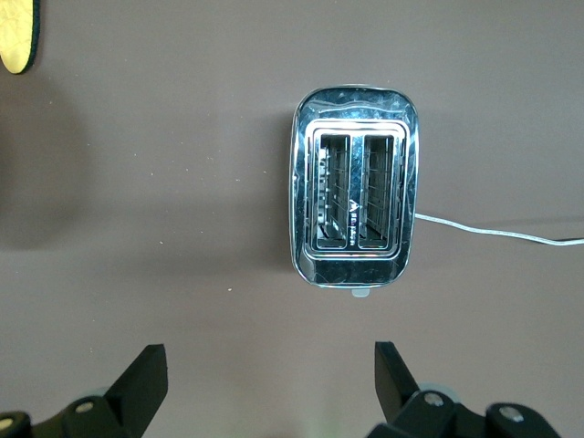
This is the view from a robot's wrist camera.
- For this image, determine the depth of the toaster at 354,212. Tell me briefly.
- The depth at the toaster at 354,212 is 43 centimetres.
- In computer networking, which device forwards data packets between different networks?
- A router
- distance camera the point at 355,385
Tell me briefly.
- The depth of the point at 355,385 is 67 centimetres.
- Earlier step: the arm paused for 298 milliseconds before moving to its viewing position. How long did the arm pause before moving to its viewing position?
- The arm paused for 298 milliseconds.
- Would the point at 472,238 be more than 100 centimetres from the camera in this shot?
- no
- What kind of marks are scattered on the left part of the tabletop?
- Small white specks
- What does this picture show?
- A shiny two-slot toaster with a pale cord sits on a plain grey-brown surface, with black gripper fingers at the bottom and part of a yellow object in the top left corner.
